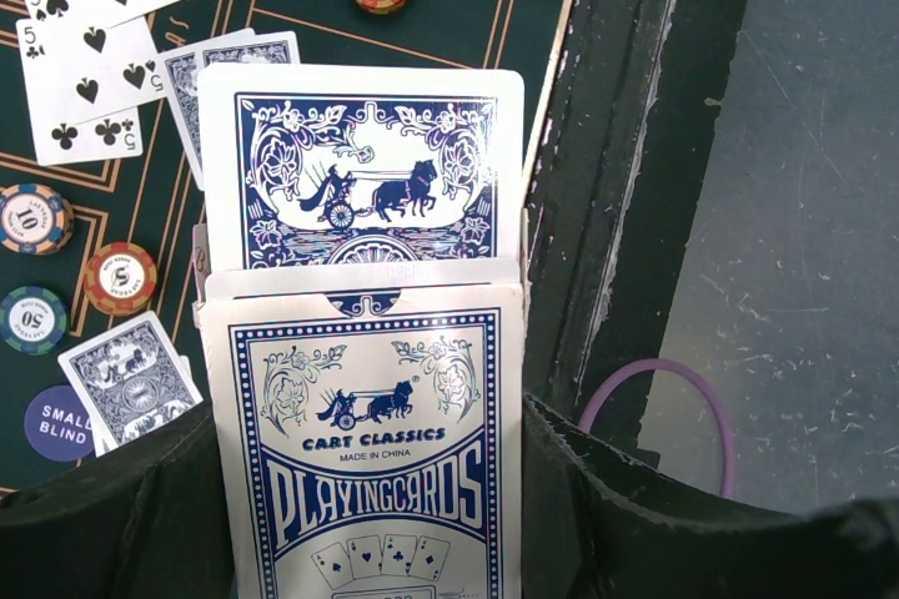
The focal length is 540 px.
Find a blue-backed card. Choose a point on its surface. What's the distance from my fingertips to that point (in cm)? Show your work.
Where the fingertips would meet: pixel (380, 392), depth ≈ 14.8 cm
Blue-backed card: pixel (362, 156), depth ≈ 10.5 cm
Ahead = object depth - fingertip depth = 10.5 - 14.8 = -4.3 cm
Right of the fingertips ≈ -0.1 cm
Down from the fingertips ≈ -5.3 cm
Distance = sqrt(ahead^2 + right^2 + down^2) = sqrt((-4.3)^2 + (-0.1)^2 + (-5.3)^2) = 6.8 cm
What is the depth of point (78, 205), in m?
0.33
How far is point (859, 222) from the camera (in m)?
0.36
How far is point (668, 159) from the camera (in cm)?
35.1
